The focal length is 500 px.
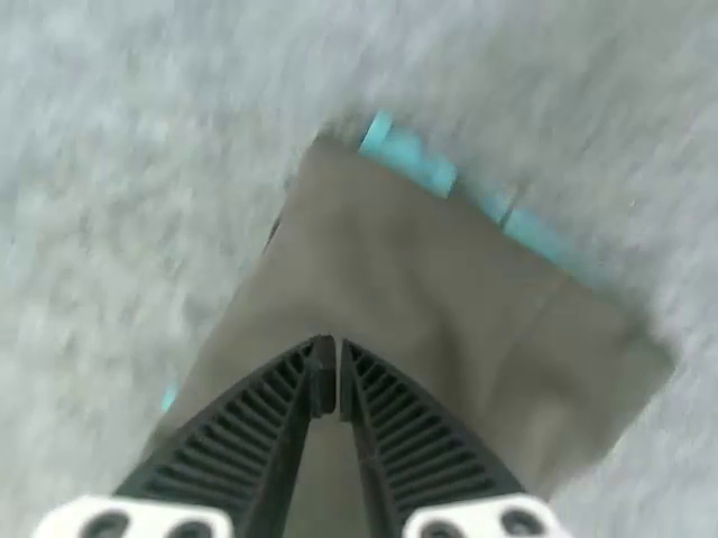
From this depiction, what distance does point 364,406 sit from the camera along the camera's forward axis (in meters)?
0.10

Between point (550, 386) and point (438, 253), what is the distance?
7.1cm

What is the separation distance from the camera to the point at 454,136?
0.19 meters

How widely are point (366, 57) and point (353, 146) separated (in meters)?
0.03

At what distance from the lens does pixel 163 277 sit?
0.653ft

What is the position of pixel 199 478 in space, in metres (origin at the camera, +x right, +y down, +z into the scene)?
(-0.028, 0.034, 0.083)

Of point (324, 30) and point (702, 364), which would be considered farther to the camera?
point (702, 364)

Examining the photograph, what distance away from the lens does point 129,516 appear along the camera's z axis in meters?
0.07

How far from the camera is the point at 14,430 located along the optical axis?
0.699ft

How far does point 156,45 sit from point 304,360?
0.430 ft

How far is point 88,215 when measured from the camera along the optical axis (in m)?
0.19

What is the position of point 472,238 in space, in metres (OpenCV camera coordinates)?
(0.039, -0.012, 0.194)

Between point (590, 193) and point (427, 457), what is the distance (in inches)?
5.94

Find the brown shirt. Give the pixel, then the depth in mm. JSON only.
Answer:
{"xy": [449, 291], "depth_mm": 196}

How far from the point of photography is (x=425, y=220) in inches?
7.52

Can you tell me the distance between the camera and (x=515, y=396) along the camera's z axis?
0.20 metres
